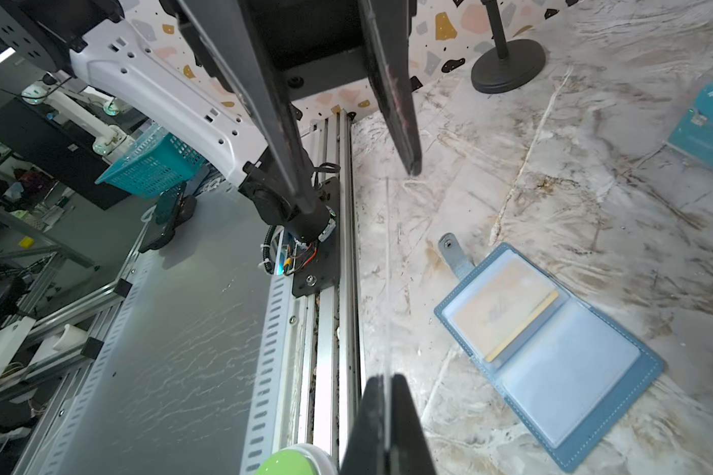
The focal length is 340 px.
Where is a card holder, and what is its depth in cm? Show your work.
Pixel: (571, 372)
Endpoints: (500, 394), (582, 301)
Apparent size = sqrt((582 - 500)^2 + (394 - 301)^2) = 124 px
Actual size ≈ 10.0 cm
Depth = focal length * actual size / apparent size = 340 * 10.0 / 124 = 27.4 cm
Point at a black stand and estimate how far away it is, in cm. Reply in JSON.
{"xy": [513, 62], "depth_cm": 53.5}
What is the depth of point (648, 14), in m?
0.484
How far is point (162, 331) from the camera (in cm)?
54.6
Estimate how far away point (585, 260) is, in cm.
31.8
